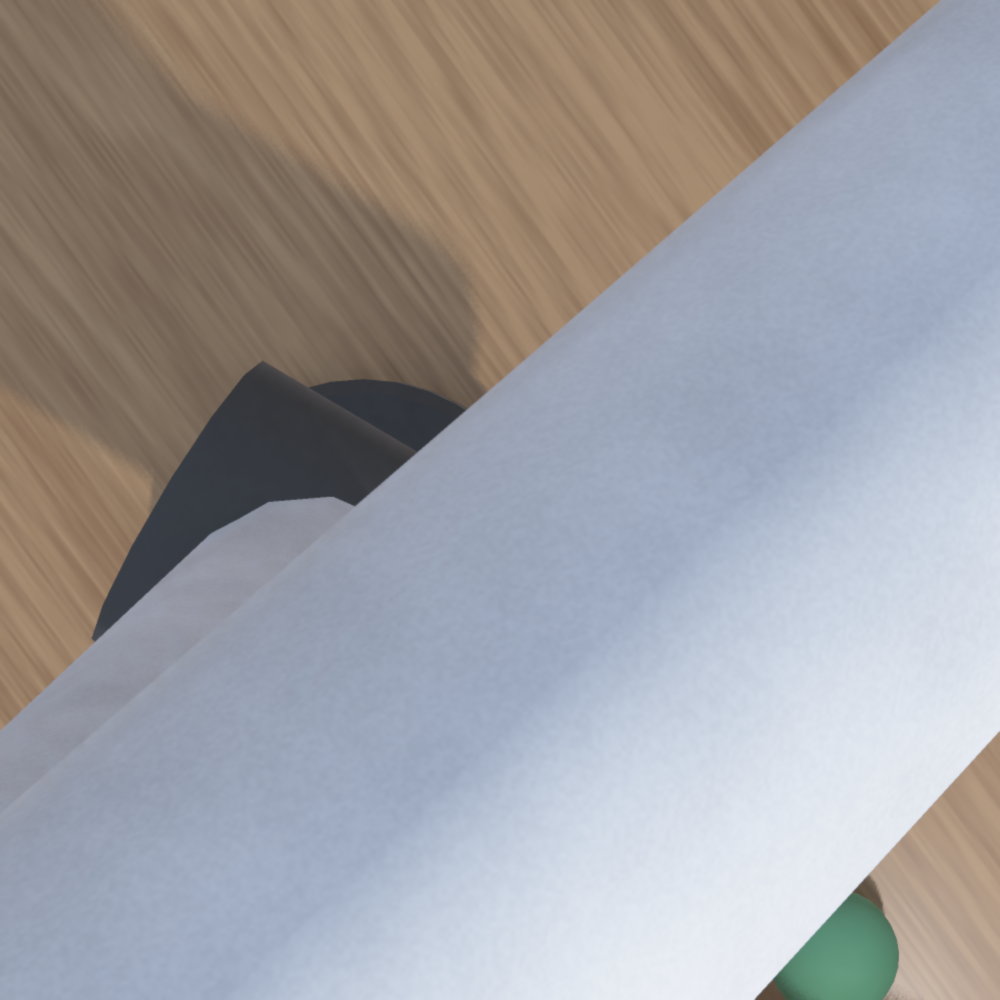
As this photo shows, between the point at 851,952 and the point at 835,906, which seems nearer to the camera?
the point at 835,906

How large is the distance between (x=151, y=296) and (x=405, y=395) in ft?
0.309

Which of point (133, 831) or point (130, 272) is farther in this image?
point (130, 272)

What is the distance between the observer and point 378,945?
213 millimetres

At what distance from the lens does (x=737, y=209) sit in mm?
268

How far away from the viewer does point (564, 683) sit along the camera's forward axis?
0.226 meters

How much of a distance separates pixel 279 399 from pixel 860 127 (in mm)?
360

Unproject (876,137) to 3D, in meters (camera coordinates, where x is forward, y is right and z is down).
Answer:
(0.270, 0.042, -0.040)

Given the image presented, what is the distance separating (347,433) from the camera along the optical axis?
0.622 m

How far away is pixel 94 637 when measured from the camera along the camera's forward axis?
624 millimetres

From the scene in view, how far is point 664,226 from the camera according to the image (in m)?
0.754

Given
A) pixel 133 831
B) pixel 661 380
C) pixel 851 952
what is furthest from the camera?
pixel 851 952

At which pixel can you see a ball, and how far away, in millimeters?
(844, 957), 723 millimeters

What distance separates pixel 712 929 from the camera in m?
0.230

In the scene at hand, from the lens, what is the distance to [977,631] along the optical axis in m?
0.248

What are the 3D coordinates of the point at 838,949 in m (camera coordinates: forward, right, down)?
(0.724, 0.101, 0.134)

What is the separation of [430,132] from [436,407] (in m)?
0.092

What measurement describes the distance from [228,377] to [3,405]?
72 millimetres
